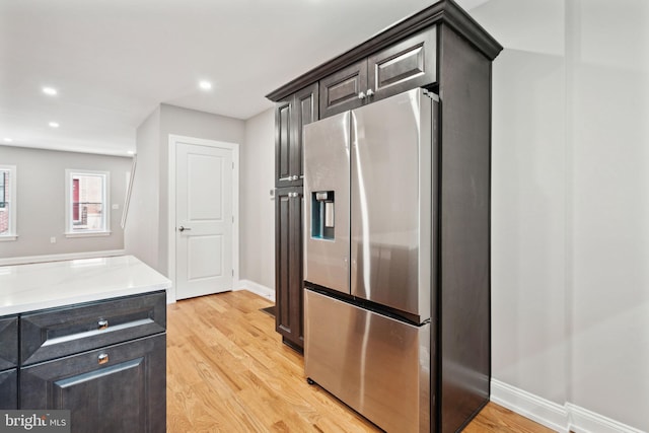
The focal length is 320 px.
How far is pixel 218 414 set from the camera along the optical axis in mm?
1894

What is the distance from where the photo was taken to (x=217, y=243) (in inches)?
177

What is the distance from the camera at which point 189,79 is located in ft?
10.9

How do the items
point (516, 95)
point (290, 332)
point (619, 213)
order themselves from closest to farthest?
point (619, 213), point (516, 95), point (290, 332)

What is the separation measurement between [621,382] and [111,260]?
9.01ft

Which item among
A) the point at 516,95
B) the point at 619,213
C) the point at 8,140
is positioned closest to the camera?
the point at 619,213

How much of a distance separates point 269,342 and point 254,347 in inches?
6.0

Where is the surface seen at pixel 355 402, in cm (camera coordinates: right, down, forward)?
(18, 108, 184)

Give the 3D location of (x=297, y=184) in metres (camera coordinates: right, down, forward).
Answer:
(-0.21, -0.26, 2.54)

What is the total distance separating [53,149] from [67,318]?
822 centimetres

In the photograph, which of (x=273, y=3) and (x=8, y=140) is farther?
(x=8, y=140)

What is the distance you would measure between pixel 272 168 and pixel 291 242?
176 cm

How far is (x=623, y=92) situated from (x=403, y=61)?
1.08 meters

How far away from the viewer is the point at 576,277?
171 centimetres

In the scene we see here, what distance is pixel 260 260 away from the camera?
445cm

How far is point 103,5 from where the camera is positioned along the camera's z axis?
2150 mm

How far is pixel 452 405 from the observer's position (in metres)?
1.64

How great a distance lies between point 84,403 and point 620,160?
258cm

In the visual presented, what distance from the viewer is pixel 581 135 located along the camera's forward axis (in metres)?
1.69

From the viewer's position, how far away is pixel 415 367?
154 centimetres

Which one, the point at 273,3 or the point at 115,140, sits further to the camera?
the point at 115,140

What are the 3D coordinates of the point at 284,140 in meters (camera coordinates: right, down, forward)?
(-0.34, -0.65, 2.72)

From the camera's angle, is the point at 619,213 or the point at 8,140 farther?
the point at 8,140
